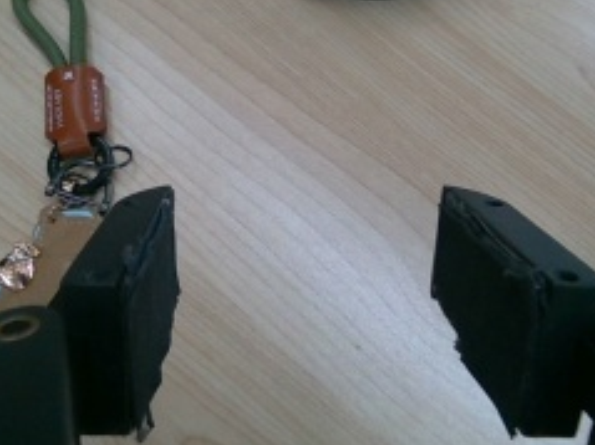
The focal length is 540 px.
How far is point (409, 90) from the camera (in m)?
0.242
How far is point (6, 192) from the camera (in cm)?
22.7
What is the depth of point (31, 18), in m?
0.251
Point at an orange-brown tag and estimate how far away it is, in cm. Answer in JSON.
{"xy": [75, 90], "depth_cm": 22.9}
